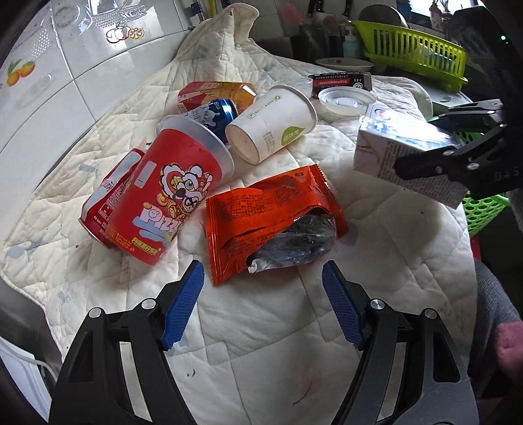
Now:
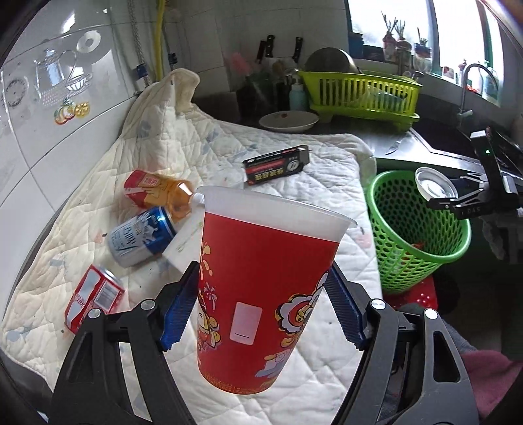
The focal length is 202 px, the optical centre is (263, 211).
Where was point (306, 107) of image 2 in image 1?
[361, 55]
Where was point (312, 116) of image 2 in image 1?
[367, 63]
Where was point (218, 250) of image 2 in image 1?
moved
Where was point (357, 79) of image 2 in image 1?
[409, 34]
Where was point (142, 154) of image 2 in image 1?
[198, 72]
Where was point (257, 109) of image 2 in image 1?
[310, 56]
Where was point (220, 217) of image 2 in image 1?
moved
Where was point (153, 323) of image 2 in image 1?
on the gripper
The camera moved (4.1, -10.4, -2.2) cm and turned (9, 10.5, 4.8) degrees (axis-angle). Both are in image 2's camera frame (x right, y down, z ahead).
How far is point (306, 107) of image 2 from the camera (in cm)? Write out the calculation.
In image 1: (361, 55)
Lens distortion: too large to triangulate
Depth by eye ≈ 64.3 cm
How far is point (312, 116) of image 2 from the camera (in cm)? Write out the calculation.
In image 1: (367, 63)
Lens distortion: too large to triangulate
Depth by eye ≈ 58.3 cm
